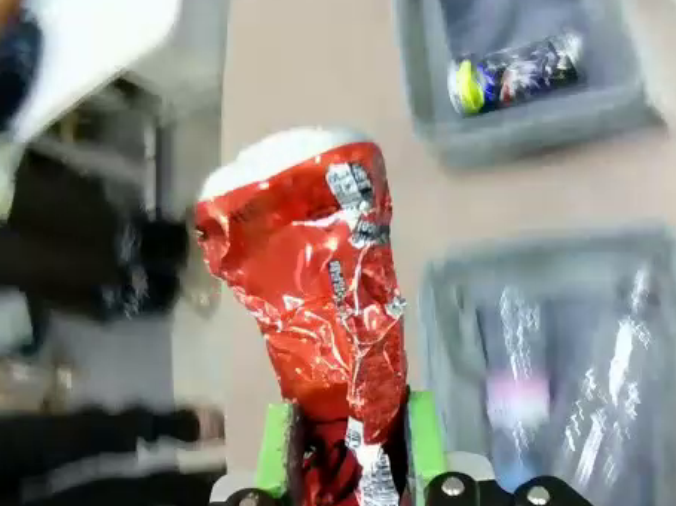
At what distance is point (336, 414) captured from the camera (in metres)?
0.133

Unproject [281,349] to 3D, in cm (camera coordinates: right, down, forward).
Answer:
(-1.4, 2.4, 13.3)

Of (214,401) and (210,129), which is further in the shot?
(210,129)

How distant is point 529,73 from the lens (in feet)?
1.591

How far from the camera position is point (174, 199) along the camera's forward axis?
2.066 m

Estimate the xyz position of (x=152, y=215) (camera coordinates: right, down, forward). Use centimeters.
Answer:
(-56.1, -11.8, 156.8)

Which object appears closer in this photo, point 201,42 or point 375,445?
point 375,445

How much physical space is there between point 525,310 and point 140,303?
1257mm

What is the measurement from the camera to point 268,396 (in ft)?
1.999

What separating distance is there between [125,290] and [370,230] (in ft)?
4.575

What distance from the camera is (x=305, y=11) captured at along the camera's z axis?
0.692 m

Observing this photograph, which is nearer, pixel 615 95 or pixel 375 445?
pixel 375 445

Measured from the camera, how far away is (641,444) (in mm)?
394

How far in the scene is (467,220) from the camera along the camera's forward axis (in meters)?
0.526

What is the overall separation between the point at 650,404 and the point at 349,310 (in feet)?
1.298

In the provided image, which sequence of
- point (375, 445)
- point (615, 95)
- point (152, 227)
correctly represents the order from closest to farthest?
point (375, 445), point (615, 95), point (152, 227)

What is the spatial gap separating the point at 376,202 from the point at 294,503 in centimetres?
7.3

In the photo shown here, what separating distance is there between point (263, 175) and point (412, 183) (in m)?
0.459

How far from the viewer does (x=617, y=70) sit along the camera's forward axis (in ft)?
1.511

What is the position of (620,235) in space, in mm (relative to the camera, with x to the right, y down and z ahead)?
(215, -17, 374)

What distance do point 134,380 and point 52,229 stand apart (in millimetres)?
758

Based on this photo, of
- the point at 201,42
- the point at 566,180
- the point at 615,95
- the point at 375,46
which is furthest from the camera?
the point at 201,42

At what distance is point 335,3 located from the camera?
669mm
